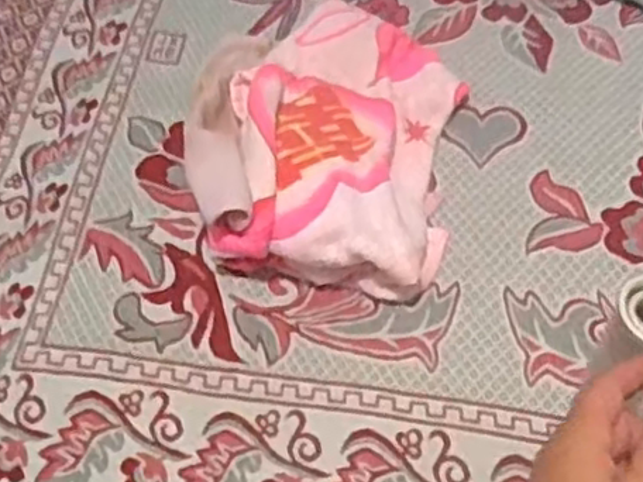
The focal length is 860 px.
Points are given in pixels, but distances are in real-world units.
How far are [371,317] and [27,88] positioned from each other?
0.431 meters

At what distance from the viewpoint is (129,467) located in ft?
2.102

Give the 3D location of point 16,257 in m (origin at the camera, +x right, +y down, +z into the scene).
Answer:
(-0.257, 0.013, 0.745)

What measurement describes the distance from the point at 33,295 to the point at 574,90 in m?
0.499

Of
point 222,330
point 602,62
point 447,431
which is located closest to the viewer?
point 447,431

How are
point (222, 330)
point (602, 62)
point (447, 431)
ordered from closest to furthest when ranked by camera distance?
point (447, 431)
point (222, 330)
point (602, 62)

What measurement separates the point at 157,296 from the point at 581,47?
44.7 centimetres

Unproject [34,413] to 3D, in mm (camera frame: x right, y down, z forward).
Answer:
(-213, 128, 658)

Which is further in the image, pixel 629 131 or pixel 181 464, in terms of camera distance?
pixel 629 131

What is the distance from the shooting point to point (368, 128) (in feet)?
2.402

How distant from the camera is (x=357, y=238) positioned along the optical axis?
0.639 m

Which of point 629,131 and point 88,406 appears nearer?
point 88,406

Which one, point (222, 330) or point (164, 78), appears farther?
point (164, 78)

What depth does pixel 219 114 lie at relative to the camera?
29.28 inches

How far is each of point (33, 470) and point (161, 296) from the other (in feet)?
0.524

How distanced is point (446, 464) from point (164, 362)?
22.9 centimetres

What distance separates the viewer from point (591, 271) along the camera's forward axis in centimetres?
67.1

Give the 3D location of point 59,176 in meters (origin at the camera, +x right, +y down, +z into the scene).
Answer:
(-0.234, -0.058, 0.787)

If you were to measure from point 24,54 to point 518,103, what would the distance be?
495 millimetres

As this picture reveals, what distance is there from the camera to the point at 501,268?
0.685m

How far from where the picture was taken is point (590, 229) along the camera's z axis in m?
0.687

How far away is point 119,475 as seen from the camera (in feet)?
2.094

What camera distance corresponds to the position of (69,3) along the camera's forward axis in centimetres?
91.5
